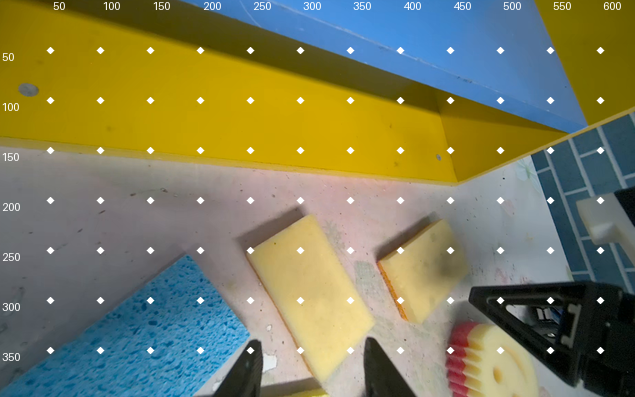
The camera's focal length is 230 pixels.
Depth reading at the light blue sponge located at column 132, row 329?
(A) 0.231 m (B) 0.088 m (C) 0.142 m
C
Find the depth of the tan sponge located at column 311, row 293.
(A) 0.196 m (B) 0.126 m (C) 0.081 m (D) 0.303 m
A
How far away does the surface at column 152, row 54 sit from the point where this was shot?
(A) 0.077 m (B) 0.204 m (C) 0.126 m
B
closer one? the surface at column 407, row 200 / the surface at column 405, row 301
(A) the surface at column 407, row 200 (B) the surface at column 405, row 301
B
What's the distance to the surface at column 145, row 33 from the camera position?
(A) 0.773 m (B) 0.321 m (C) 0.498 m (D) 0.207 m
D
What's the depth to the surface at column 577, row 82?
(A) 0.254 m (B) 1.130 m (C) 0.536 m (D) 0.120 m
A
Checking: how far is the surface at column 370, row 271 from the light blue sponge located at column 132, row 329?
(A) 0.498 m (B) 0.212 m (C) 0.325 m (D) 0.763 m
B
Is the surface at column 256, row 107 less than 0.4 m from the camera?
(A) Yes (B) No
A
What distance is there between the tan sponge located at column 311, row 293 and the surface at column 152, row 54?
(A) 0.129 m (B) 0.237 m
B
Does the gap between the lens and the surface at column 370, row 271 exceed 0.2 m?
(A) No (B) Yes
B
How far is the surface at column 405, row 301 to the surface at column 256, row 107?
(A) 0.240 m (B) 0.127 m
A
